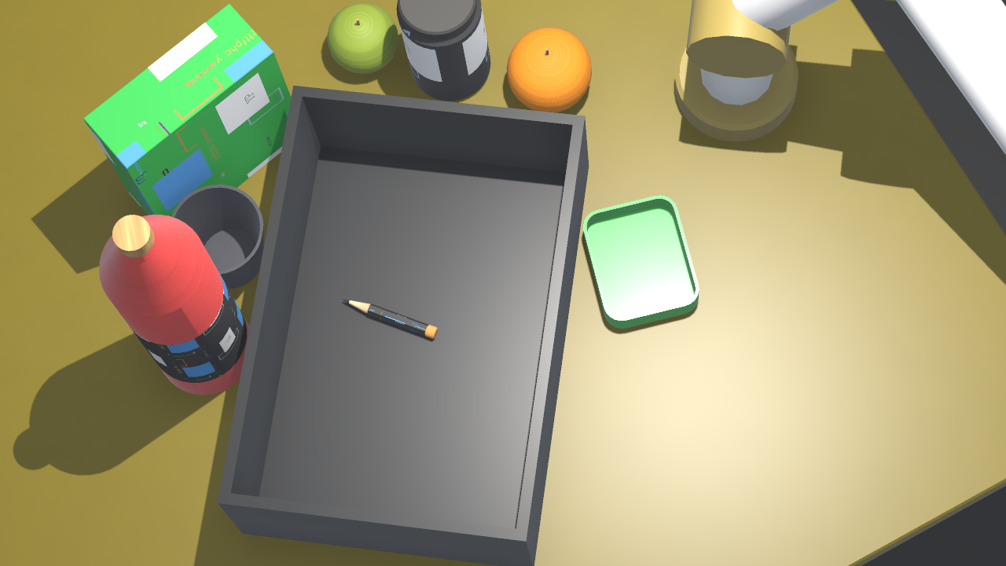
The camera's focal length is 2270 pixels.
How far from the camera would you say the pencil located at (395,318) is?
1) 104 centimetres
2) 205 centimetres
2
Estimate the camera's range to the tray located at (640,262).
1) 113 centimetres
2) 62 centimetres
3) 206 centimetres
3
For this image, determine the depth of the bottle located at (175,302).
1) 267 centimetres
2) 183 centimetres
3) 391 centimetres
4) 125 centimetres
2
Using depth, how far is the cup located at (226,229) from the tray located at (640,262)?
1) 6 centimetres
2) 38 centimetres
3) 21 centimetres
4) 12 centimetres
2
